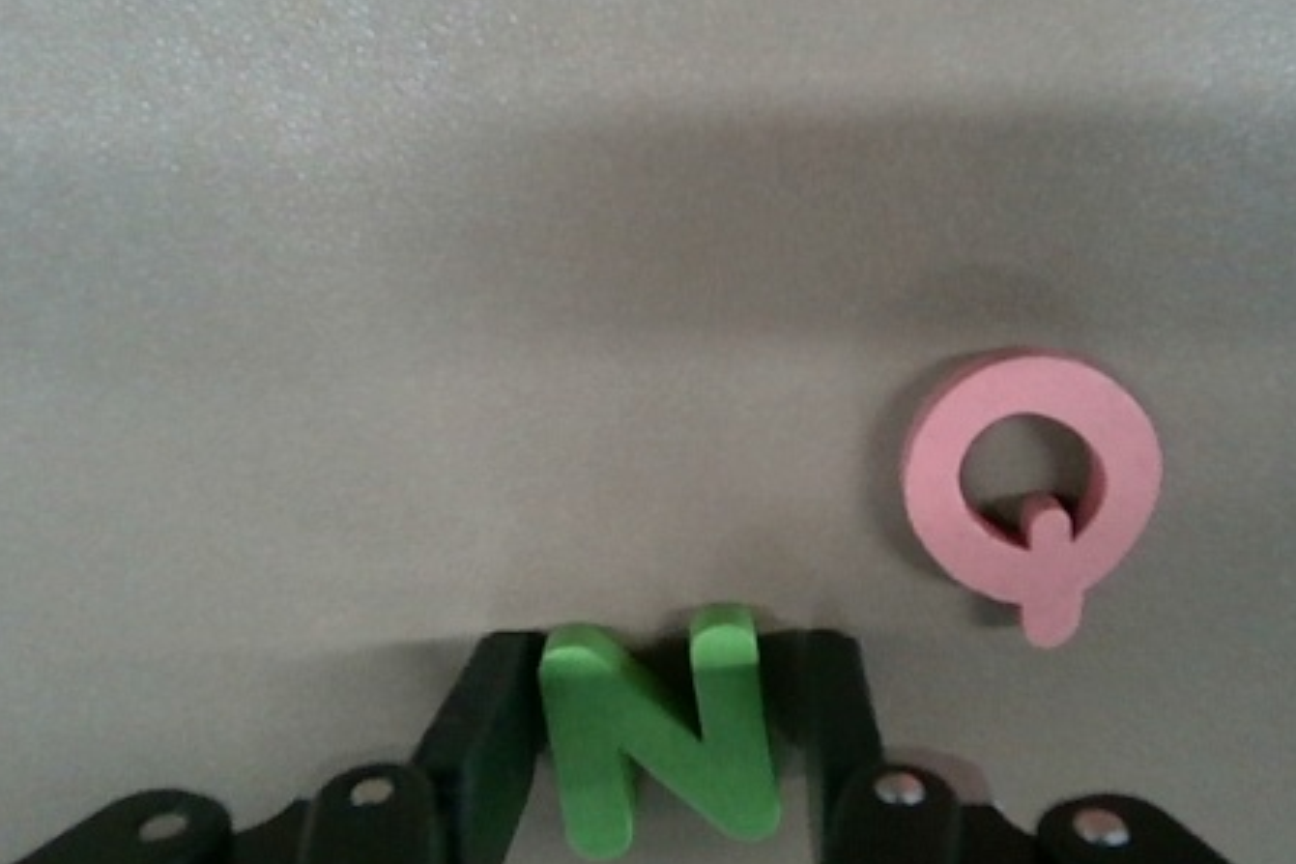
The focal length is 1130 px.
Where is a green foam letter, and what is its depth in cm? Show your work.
Position in the image: (616, 720)
Opposite edges: (551, 747), (764, 719)
Size in the image = √((764 − 551)² + (747 − 719)²) = 215 px
Actual size ≈ 2.9 cm
Depth = focal length × actual size / size in the image = 1130 × 2.9 / 215 = 15.2 cm
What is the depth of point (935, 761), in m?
0.16
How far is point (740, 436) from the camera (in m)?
0.15
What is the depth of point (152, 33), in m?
0.14
